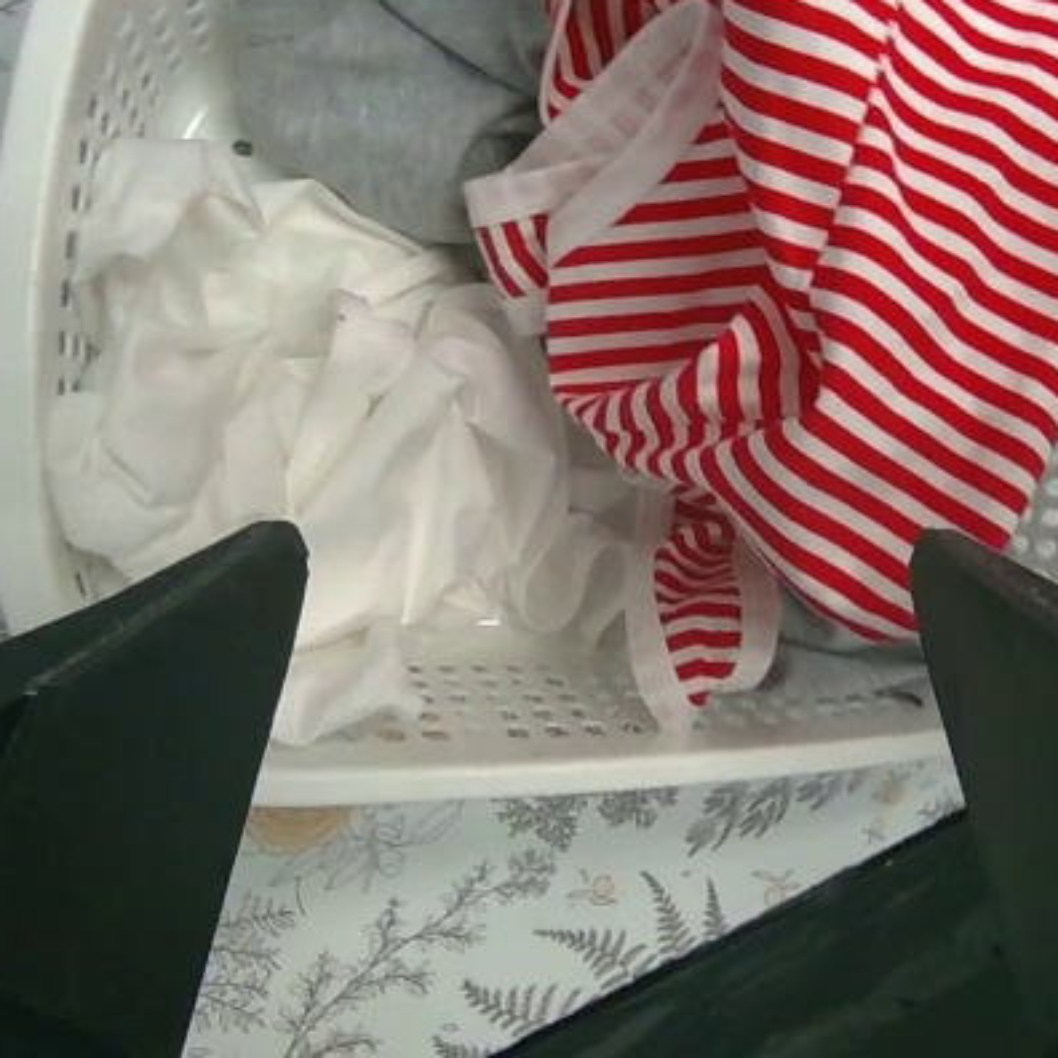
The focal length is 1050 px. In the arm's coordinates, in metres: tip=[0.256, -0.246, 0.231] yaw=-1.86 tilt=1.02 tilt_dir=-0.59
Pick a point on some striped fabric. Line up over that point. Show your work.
Striped fabric: pixel (829, 231)
Spot straight below the gripper: (374, 527)
Error right in the picture ≈ 0.070 m
Error up in the picture ≈ 0.064 m
Picture right, in the arm's axes = (cos(yaw), sin(yaw)) = (cos(-1.86), sin(-1.86)) = (-0.285, -0.958)
Picture up, in the arm's axes = (-sin(yaw), cos(yaw)) = (0.958, -0.285)
Move = error right * picture right + error up * picture up = 0.070 * (-0.285, -0.958) + 0.064 * (0.958, -0.285) = (0.041, -0.085) m
Target = tip + move = (0.256, -0.246) + (0.041, -0.085) = (0.297, -0.331) m
Length of the move = sqrt(0.041^2 + (-0.085)^2) = 0.094 m
Already lined up (within 0.02 m)? 0.094 >= 0.02, so no
